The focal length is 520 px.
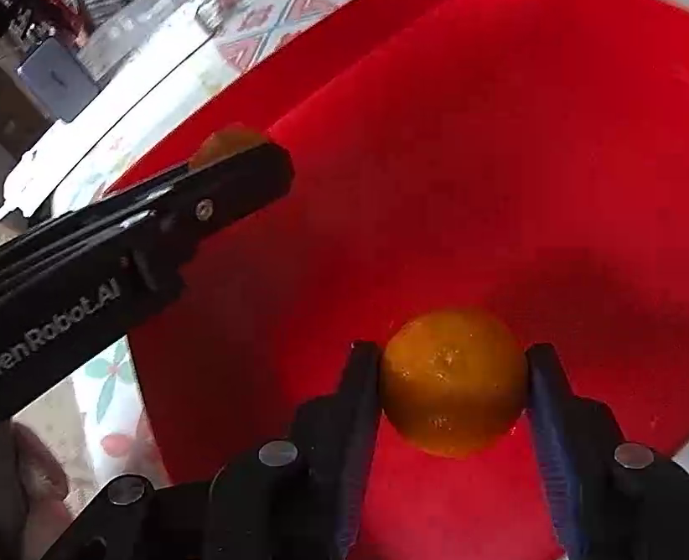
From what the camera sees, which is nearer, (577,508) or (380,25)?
(577,508)

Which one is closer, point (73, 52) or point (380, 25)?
point (380, 25)

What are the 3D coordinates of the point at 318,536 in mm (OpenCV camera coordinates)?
(-5, 39, 71)

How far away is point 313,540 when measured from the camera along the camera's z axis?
71 mm

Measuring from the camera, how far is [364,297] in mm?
178

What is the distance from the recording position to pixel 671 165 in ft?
0.481

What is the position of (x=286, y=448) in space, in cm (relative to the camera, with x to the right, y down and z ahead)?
(-1.1, 2.9, 8.5)

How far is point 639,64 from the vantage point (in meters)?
0.172

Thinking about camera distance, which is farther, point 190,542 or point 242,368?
point 242,368

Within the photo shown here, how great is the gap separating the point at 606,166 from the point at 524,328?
6.6 cm

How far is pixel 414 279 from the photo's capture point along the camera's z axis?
173mm

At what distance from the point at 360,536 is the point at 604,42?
21.6 centimetres

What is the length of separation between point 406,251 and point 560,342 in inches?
2.51

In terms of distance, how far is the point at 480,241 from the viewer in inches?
6.61

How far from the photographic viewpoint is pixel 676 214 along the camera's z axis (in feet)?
0.454

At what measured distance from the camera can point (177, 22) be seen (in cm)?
36.6

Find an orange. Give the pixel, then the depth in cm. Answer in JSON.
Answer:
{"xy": [454, 381], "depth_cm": 10.4}

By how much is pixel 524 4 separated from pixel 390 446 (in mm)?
216
